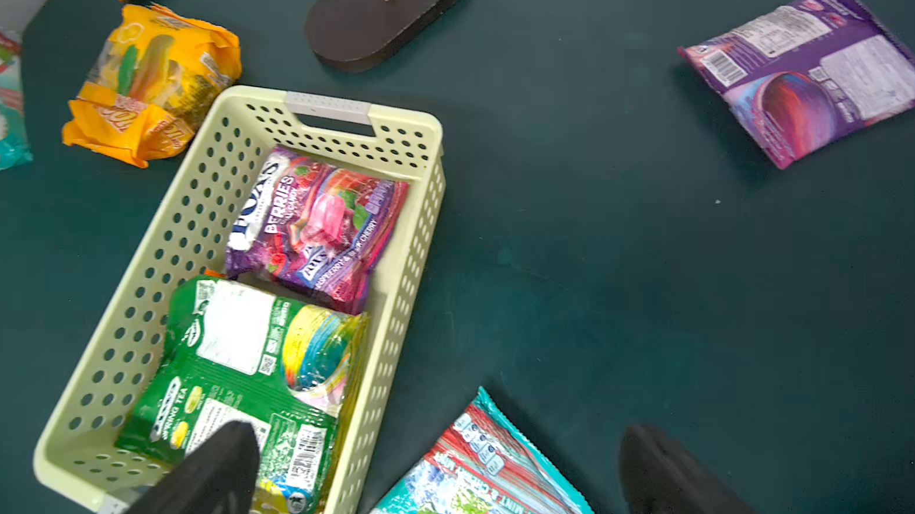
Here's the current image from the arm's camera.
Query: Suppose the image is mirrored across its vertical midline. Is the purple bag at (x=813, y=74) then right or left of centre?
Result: Left
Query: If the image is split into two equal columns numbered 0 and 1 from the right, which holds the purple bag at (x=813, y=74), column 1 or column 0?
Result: Column 0
